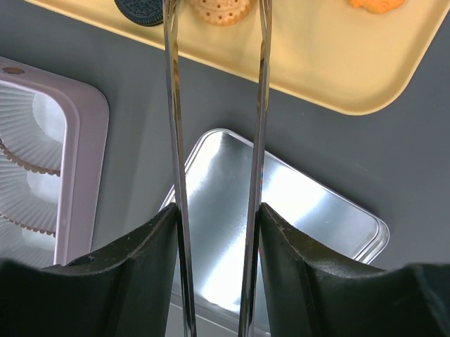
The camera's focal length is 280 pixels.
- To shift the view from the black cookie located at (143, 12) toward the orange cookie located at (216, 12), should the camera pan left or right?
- Right
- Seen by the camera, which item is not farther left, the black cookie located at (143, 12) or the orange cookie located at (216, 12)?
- The orange cookie
